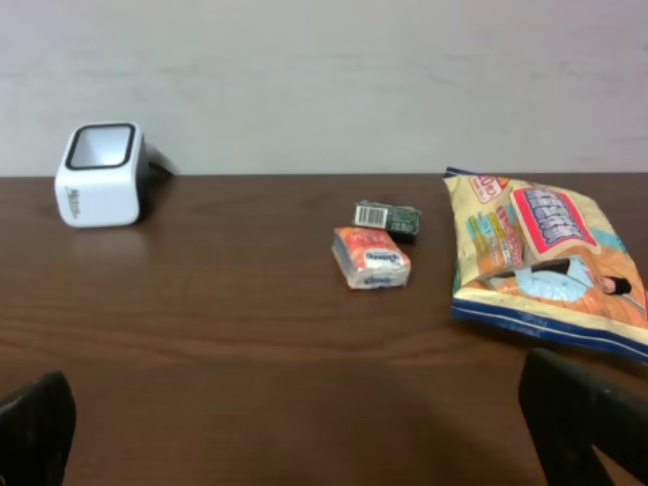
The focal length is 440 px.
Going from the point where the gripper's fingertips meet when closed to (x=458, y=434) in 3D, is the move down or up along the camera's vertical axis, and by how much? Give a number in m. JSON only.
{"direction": "down", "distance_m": 0.084}

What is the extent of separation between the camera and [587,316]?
0.958 ft

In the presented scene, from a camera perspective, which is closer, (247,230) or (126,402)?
(126,402)

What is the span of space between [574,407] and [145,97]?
595 millimetres

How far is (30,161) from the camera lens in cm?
59.5

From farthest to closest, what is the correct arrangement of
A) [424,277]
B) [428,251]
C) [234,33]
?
[234,33], [428,251], [424,277]

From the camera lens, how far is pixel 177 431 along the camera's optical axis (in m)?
0.271

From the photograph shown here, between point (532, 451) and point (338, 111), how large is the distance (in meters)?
0.443

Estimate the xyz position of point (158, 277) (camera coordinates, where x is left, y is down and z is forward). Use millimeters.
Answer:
(158, 33, 406)

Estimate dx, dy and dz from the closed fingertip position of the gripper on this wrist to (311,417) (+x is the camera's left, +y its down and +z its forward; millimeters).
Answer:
(0, 79, 189)

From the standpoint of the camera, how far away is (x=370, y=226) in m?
0.444

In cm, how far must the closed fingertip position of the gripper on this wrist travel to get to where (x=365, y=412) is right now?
21.2

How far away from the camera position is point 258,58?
54.0 cm

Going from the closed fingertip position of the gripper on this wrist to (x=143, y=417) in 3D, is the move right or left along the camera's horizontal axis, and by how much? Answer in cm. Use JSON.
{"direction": "left", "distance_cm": 10.9}

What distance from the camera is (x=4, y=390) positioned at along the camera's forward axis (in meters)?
0.288

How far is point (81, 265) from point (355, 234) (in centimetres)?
27.5

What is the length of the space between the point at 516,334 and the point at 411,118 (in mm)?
335

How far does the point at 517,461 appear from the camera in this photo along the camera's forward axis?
265mm

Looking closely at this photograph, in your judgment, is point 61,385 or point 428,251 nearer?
point 61,385

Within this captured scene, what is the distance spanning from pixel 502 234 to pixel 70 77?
0.544 metres

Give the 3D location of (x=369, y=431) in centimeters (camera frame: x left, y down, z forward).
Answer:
(-2.8, 11.8, 27.7)

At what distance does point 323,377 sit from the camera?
313mm

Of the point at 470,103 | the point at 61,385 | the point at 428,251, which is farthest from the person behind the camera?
the point at 470,103

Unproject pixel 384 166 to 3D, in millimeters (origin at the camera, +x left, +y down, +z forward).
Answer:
(-83, -107, 627)

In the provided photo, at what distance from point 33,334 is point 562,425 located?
38.0 cm

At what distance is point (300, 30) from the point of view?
527mm

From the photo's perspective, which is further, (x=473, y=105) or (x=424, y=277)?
(x=473, y=105)
